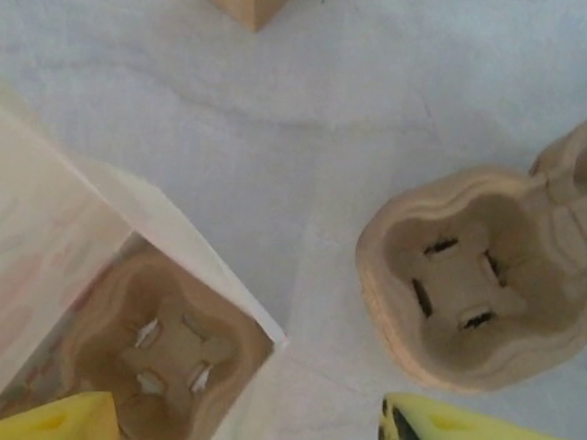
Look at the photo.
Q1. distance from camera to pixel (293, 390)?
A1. It's 35.6 centimetres away.

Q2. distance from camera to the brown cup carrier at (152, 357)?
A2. It's 32.4 centimetres away.

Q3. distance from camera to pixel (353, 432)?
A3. It's 35.3 centimetres away.

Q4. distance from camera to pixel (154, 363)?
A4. It's 32.4 centimetres away.

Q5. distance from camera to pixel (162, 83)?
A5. It's 39.2 centimetres away.

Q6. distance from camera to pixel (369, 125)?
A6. It's 39.4 centimetres away.

